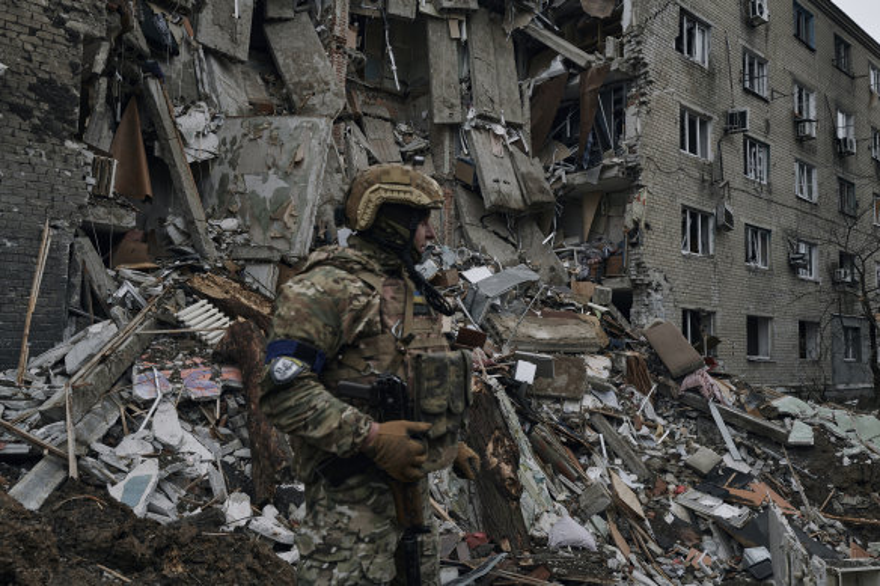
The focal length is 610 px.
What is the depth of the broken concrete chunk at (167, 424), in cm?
471.5
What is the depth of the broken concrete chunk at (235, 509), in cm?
406.6
